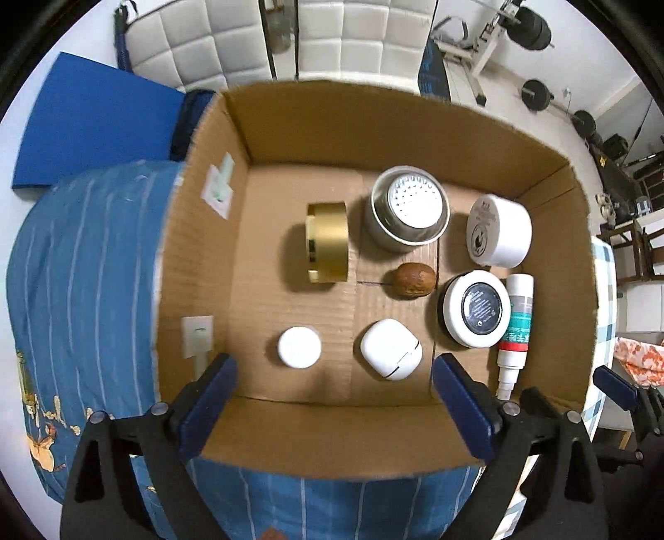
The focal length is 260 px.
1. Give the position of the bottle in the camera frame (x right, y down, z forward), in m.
[0.175, 0.064, 0.197]
